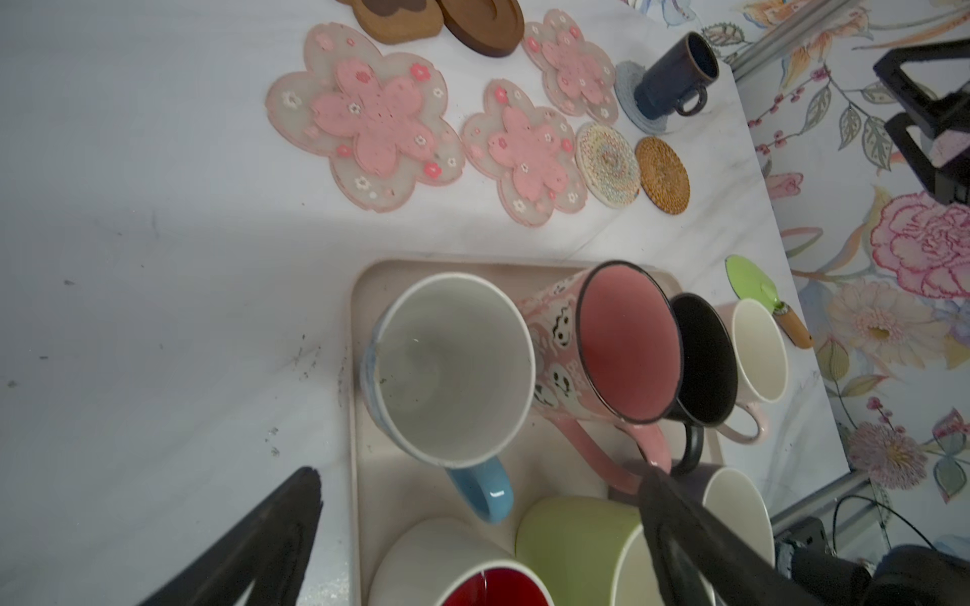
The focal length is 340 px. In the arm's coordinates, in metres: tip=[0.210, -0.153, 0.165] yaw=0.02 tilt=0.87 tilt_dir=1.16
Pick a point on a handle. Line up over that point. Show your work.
Handle: at (483, 485)
Going straight down, the gripper lands at: (417, 463)
Offset right in the picture ~ 0.039 m
Offset up in the picture ~ -0.013 m
Picture right, in the arm's axes = (cos(yaw), sin(yaw)) = (cos(0.02), sin(0.02)) = (1.000, 0.020)
Picture up, in the arm's axes = (-sin(yaw), cos(yaw)) = (-0.020, 1.000)
Move = offset right * picture right + offset up * picture up = 0.039 * (1.000, 0.020) + (-0.013) * (-0.020, 1.000) = (0.039, -0.012) m
Target = tip + move = (0.210, -0.153) + (0.039, -0.012) = (0.249, -0.165) m
Distance to move = sqrt(0.039**2 + (-0.012)**2) = 0.041 m
Lined up already (within 0.02 m)? 0.041 >= 0.02, so no
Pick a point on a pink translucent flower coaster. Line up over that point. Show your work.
Pink translucent flower coaster: at (358, 110)
Going straight down, the gripper lands at: (417, 463)
Offset right in the picture ~ -0.032 m
Offset up in the picture ~ 0.239 m
Picture right, in the arm's axes = (cos(yaw), sin(yaw)) = (cos(0.02), sin(0.02)) = (1.000, 0.020)
Picture up, in the arm's axes = (-sin(yaw), cos(yaw)) = (-0.020, 1.000)
Move = offset right * picture right + offset up * picture up = -0.032 * (1.000, 0.020) + 0.239 * (-0.020, 1.000) = (-0.037, 0.238) m
Target = tip + move = (0.210, -0.153) + (-0.037, 0.238) = (0.173, 0.085) m
Distance to move = sqrt((-0.037)**2 + 0.238**2) = 0.241 m
Lined up already (within 0.02 m)? 0.241 >= 0.02, so no
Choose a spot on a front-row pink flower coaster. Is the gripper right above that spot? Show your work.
Front-row pink flower coaster: at (520, 140)
Going straight down, the gripper lands at: (417, 463)
Offset right in the picture ~ 0.126 m
Offset up in the picture ~ 0.271 m
Picture right, in the arm's axes = (cos(yaw), sin(yaw)) = (cos(0.02), sin(0.02)) = (1.000, 0.020)
Picture up, in the arm's axes = (-sin(yaw), cos(yaw)) = (-0.020, 1.000)
Move = offset right * picture right + offset up * picture up = 0.126 * (1.000, 0.020) + 0.271 * (-0.020, 1.000) = (0.121, 0.274) m
Target = tip + move = (0.210, -0.153) + (0.121, 0.274) = (0.331, 0.121) m
Distance to move = sqrt(0.121**2 + 0.274**2) = 0.300 m
Lined up (within 0.02 m)? 0.300 >= 0.02, so no
